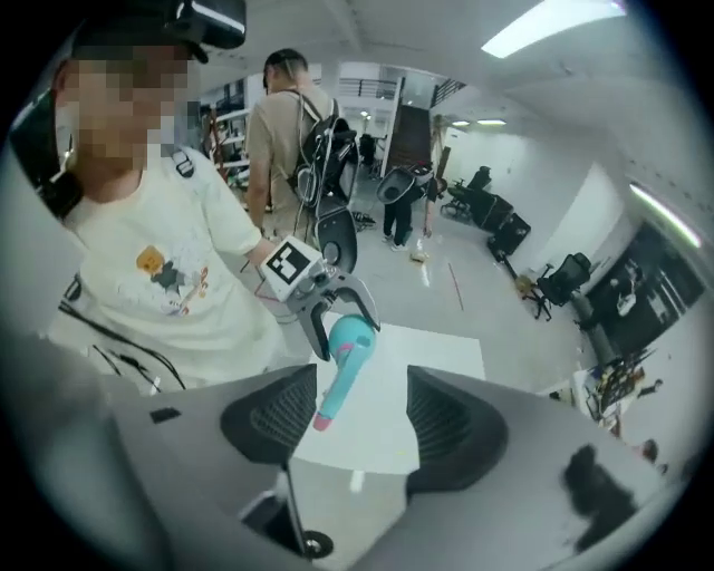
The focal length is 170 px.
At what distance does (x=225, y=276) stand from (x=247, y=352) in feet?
0.712

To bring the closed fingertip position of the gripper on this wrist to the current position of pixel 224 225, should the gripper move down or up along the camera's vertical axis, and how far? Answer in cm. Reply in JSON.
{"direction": "up", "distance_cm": 19.0}

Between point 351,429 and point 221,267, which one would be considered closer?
point 221,267

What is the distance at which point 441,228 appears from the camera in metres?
3.317

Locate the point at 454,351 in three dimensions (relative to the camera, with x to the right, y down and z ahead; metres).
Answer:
(0.460, 0.323, 0.733)

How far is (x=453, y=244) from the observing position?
2.980 meters

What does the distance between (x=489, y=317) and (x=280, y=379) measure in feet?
8.469

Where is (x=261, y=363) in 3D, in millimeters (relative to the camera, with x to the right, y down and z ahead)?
(-322, 250, 471)

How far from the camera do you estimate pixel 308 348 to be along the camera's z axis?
1.484 m

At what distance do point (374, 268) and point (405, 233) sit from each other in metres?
0.777

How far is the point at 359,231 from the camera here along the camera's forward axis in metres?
2.802

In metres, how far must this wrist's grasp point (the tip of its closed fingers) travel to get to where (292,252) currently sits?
0.198

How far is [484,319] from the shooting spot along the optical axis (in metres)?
1.894

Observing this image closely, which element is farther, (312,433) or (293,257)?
(312,433)

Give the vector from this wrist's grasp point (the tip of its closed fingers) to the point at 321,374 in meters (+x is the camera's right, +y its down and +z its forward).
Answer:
(-0.147, 0.295, 0.504)

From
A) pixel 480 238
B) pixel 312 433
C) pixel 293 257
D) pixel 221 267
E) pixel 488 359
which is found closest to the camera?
pixel 293 257

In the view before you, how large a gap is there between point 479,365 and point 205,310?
1059 millimetres

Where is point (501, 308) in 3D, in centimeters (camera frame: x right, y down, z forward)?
(208.2, 33.1, 205.6)

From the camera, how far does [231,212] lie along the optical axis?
1.019 feet

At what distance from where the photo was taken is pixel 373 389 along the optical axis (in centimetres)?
59.7

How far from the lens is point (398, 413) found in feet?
1.796

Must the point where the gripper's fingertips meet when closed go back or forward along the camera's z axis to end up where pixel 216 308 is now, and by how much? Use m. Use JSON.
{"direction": "forward", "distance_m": 0.194}

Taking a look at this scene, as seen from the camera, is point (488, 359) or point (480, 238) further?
point (480, 238)

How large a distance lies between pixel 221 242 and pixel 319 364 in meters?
0.547

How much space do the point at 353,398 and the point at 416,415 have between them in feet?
1.931

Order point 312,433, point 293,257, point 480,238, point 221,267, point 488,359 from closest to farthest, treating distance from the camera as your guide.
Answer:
point 293,257, point 221,267, point 312,433, point 488,359, point 480,238

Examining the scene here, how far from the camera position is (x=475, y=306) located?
6.659 ft
